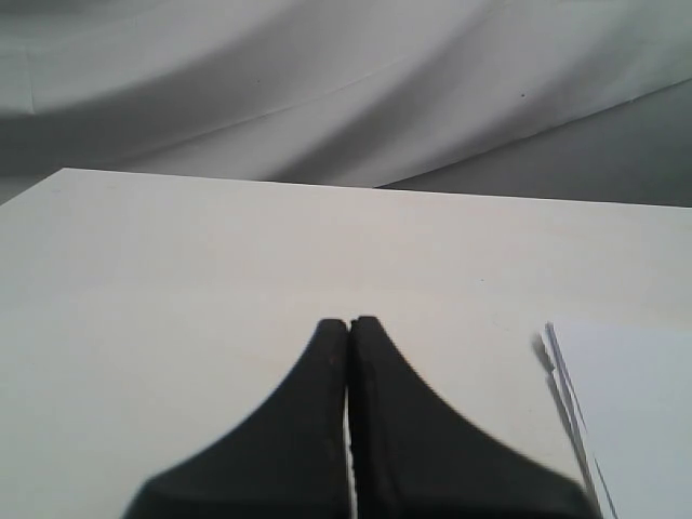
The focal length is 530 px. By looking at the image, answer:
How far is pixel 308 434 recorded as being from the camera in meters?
0.07

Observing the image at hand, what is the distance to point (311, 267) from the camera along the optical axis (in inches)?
18.66

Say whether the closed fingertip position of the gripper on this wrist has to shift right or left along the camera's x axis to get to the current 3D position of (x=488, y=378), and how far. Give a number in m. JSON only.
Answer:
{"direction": "right", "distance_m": 0.096}

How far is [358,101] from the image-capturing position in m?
0.77

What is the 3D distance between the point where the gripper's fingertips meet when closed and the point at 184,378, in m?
0.26

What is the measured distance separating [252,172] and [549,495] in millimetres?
809

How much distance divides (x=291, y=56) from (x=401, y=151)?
211 millimetres

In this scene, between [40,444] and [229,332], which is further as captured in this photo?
[229,332]

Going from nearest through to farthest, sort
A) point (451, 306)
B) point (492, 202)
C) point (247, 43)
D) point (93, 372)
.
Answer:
1. point (93, 372)
2. point (451, 306)
3. point (492, 202)
4. point (247, 43)

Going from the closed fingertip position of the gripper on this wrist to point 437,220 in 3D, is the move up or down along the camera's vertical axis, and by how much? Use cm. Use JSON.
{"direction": "up", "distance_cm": 4.8}

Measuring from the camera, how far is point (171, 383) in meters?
0.35

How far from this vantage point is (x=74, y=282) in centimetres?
44.3

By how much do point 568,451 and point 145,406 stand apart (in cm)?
25.6

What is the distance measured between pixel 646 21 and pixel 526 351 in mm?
568

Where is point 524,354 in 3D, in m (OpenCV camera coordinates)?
(0.131, 0.086, 0.387)

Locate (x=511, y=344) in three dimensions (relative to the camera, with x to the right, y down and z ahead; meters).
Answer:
(0.124, 0.081, 0.396)

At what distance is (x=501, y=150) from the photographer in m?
0.81

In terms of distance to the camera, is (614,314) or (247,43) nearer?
(614,314)

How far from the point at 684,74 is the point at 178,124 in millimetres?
733

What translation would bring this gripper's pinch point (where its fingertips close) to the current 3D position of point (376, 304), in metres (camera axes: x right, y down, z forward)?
(0.025, 0.024, 0.311)

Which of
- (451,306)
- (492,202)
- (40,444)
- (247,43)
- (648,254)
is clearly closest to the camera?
(40,444)

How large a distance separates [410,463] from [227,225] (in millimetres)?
494

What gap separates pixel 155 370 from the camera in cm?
35.8

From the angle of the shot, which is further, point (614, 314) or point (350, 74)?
point (350, 74)

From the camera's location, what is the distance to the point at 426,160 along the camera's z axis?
2.662ft

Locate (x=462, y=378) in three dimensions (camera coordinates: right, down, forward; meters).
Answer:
(0.080, 0.098, 0.363)

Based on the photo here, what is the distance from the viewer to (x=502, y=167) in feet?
2.69
